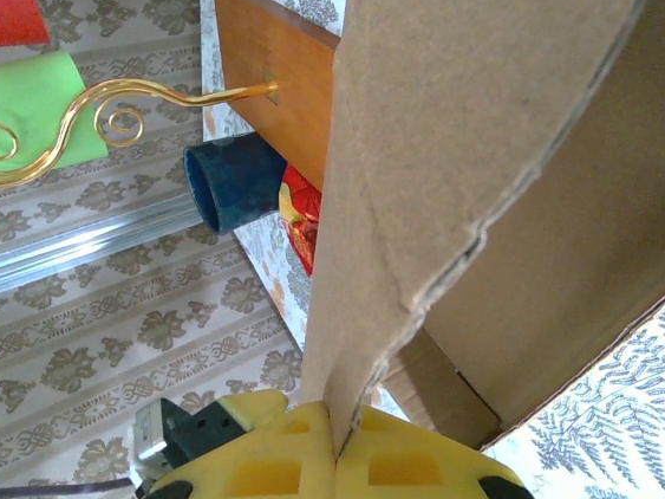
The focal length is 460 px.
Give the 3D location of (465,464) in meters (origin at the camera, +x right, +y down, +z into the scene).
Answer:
(0.019, 0.031, 0.066)

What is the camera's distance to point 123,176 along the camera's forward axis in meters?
0.68

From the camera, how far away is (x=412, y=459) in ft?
0.23

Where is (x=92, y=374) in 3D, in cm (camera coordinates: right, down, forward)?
(-34.3, 17.9, 65.2)

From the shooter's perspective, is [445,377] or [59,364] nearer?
[445,377]

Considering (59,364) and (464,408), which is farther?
(59,364)

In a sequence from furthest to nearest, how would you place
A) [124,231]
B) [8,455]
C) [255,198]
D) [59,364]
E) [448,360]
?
[124,231] > [59,364] > [8,455] > [255,198] > [448,360]

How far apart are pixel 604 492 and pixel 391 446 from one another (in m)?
0.26

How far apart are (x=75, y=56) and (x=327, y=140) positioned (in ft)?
1.12

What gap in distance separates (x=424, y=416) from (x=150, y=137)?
538 mm

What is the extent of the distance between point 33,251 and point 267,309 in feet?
1.20

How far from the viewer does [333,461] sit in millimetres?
68

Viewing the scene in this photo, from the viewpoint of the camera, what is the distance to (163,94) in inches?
13.43

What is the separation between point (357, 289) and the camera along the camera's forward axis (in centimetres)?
8.4

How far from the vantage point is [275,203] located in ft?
1.51

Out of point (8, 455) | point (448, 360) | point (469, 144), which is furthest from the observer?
point (8, 455)

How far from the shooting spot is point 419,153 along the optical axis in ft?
0.24

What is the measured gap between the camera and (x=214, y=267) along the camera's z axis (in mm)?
776

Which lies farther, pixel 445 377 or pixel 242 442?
pixel 445 377

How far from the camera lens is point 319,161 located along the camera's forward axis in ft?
1.20

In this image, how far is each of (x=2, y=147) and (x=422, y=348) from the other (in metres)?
0.33

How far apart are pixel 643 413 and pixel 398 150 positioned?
221 mm

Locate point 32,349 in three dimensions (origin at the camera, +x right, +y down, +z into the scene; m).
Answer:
(-0.430, 0.143, 0.651)
